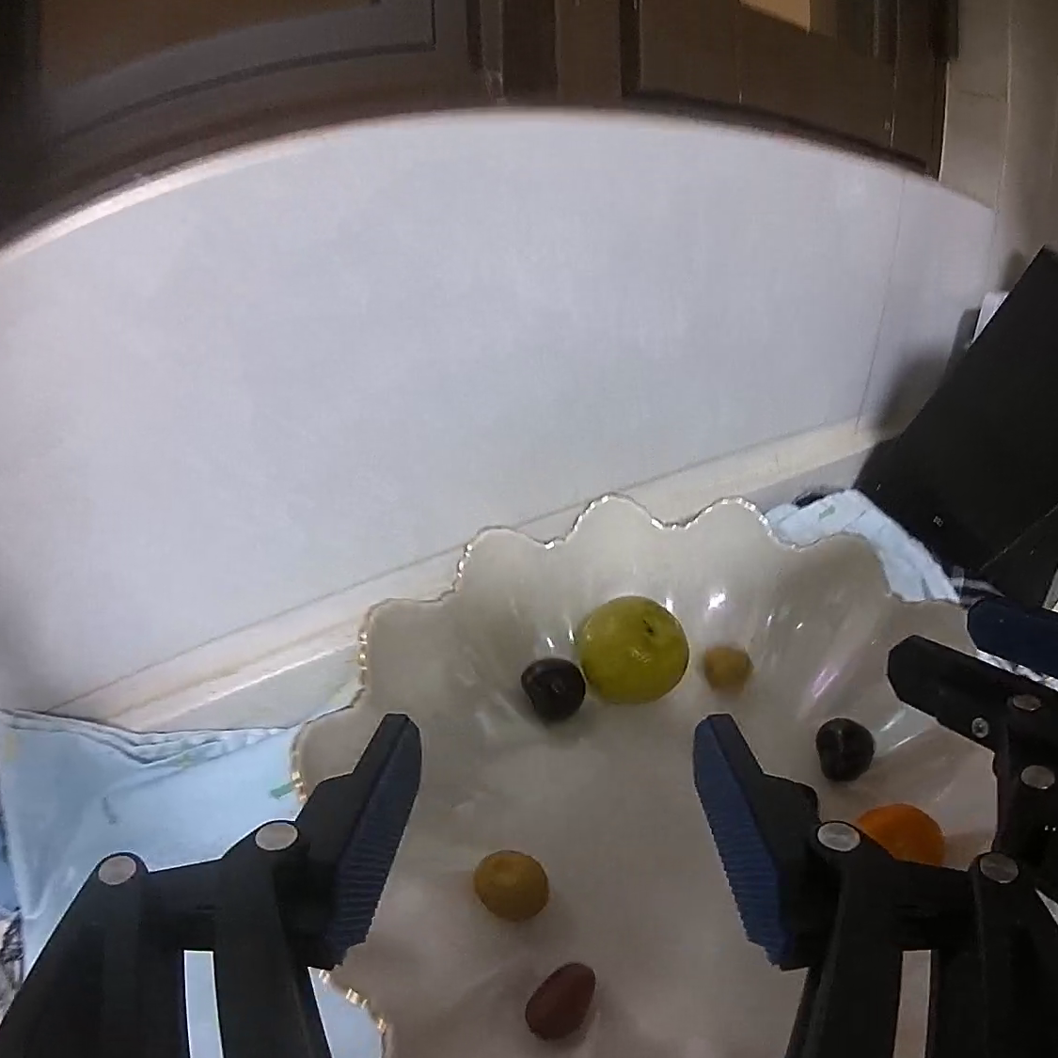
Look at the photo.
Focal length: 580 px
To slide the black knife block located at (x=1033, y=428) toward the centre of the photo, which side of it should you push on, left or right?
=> right
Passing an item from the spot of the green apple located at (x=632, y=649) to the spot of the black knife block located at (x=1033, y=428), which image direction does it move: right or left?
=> right
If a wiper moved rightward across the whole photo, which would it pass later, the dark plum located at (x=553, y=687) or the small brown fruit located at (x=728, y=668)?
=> the small brown fruit
